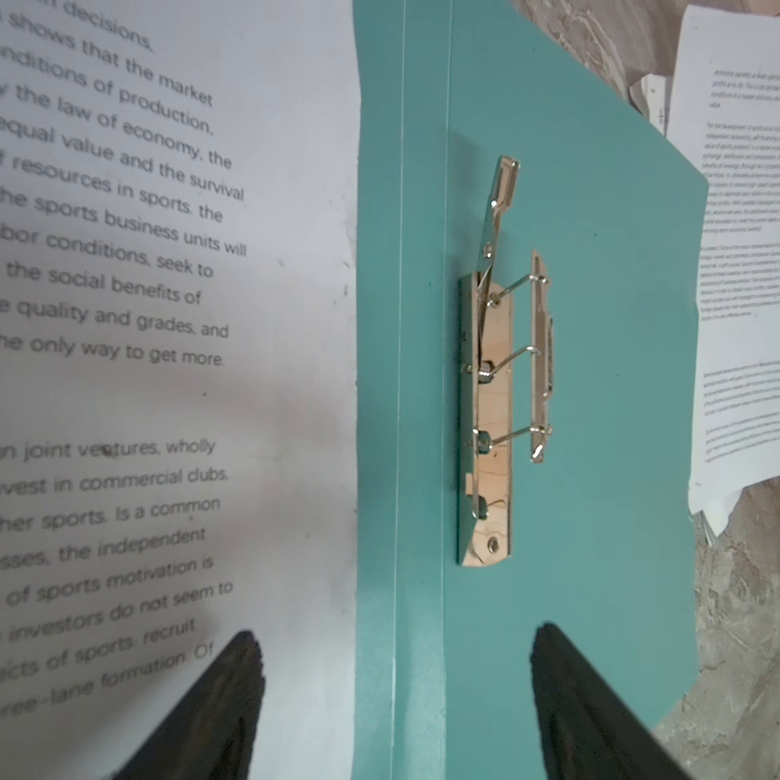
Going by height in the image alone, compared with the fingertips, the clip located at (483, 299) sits higher.
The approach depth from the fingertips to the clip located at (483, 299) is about 4 inches.
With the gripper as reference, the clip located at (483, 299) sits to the right.
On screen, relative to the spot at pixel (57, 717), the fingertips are higher.
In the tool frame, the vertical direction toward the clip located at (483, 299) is up.
